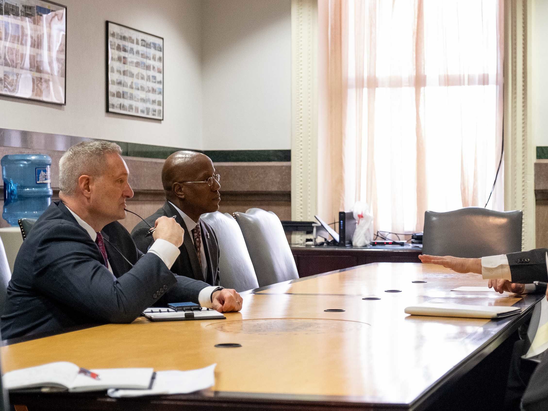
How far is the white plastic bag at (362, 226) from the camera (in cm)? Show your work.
Opposite edges: (363, 202), (362, 246)
True size ≈ 34.2 cm
Apparent size = √((363 − 362)² + (246 − 202)²) = 44 px
Focal length ≈ 700 px
Depth = focal length × true size ÷ apparent size = 700 × 34.2 ÷ 44 = 544.1 cm
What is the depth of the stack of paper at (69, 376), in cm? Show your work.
Opposite edges: (3, 374), (151, 379)
True size ≈ 28.0 cm
Apparent size = √((151 − 3)² + (379 − 374)²) = 148 px
Depth = focal length × true size ÷ apparent size = 700 × 28.0 ÷ 148 = 132.4 cm
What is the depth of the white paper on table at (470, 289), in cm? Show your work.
Opposite edges: (451, 289), (494, 289)
True size ≈ 18.5 cm
Apparent size = 494 − 451 = 43 px
Depth = focal length × true size ÷ apparent size = 700 × 18.5 ÷ 43 = 301.2 cm
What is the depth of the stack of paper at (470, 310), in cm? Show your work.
Opposite edges: (405, 308), (518, 313)
True size ≈ 35.9 cm
Apparent size = √((518 − 405)² + (313 − 308)²) = 113 px
Depth = focal length × true size ÷ apparent size = 700 × 35.9 ÷ 113 = 222.4 cm
